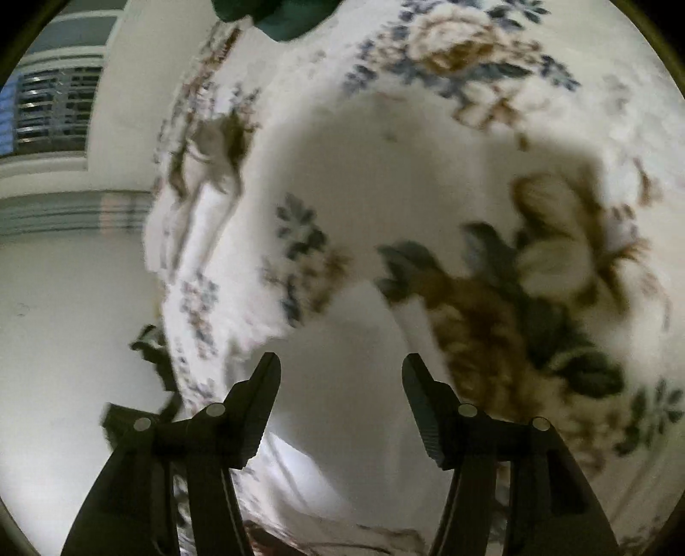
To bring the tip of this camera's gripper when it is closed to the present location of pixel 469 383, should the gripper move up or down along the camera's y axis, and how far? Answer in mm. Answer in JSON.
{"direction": "down", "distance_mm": 33}

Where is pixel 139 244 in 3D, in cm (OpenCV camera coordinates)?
(-174.1, -38.7, 177.8)

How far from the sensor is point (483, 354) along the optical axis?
0.163 m

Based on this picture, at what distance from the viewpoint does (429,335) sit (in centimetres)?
18.8

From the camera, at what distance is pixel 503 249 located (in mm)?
149

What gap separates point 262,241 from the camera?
0.308 m

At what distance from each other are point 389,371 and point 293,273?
141 millimetres

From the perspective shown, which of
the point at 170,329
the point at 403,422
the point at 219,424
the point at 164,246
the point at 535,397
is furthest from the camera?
the point at 170,329

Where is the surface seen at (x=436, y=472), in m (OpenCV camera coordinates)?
(0.083, 0.159, 0.176)

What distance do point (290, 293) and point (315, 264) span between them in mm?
48

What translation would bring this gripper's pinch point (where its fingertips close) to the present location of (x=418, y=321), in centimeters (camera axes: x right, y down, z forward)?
(5.9, -1.2, 6.3)

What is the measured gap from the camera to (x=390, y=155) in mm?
194

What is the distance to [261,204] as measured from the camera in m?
0.305

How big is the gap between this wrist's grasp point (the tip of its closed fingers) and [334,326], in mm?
113

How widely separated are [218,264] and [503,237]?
0.388m

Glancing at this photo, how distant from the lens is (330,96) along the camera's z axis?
22.4 centimetres

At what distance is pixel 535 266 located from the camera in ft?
0.445

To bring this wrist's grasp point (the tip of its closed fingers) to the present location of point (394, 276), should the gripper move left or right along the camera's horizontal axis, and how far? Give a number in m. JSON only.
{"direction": "right", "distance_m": 0.042}

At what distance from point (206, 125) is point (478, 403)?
525 mm

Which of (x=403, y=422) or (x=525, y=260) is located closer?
(x=525, y=260)

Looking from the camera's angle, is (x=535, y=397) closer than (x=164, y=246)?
Yes

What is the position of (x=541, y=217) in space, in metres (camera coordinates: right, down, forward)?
(0.130, -0.046, 0.129)

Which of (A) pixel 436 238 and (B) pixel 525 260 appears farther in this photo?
(A) pixel 436 238

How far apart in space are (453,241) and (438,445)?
5.64 inches

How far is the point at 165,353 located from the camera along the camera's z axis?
1.381 metres

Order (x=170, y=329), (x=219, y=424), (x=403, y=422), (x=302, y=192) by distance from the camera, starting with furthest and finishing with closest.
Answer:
(x=170, y=329) → (x=302, y=192) → (x=403, y=422) → (x=219, y=424)

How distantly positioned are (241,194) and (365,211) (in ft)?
0.699
